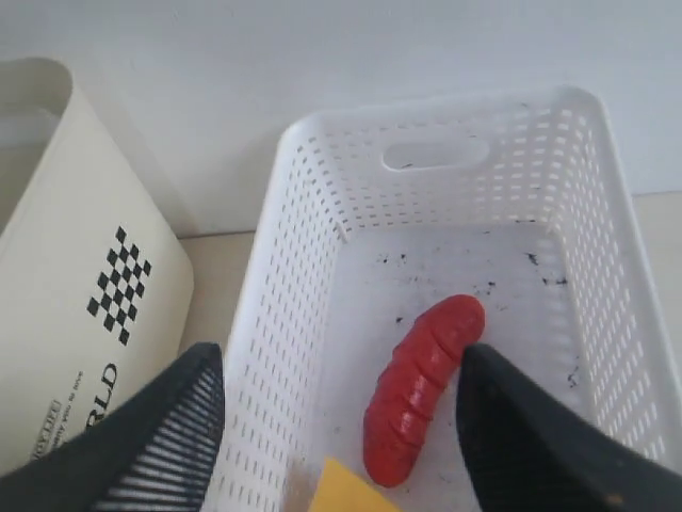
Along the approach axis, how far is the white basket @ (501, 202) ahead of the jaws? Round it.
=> approximately 18cm
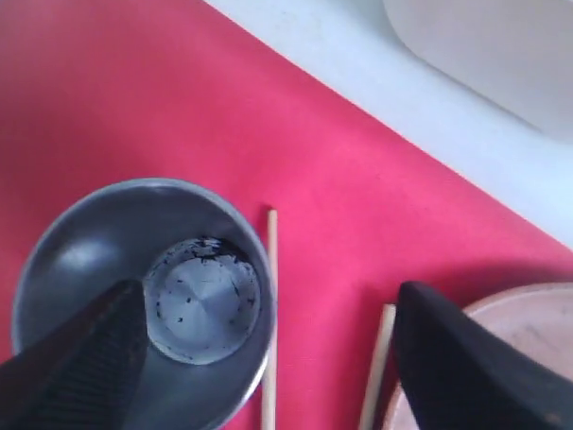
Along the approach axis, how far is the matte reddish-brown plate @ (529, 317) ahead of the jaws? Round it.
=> approximately 6cm
